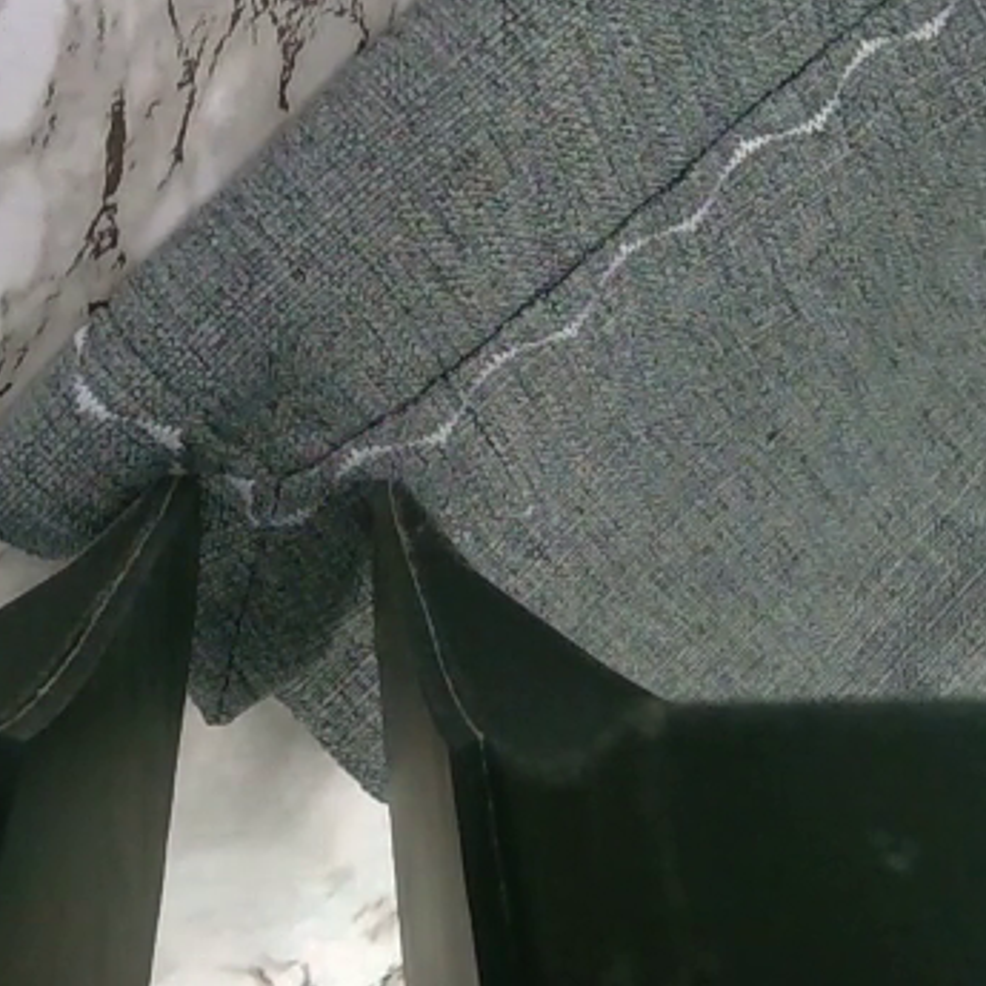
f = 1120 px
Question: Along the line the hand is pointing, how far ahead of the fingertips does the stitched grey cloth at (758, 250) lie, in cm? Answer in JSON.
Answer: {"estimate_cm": 3.6}

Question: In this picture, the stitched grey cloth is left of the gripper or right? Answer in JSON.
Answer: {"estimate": "right"}

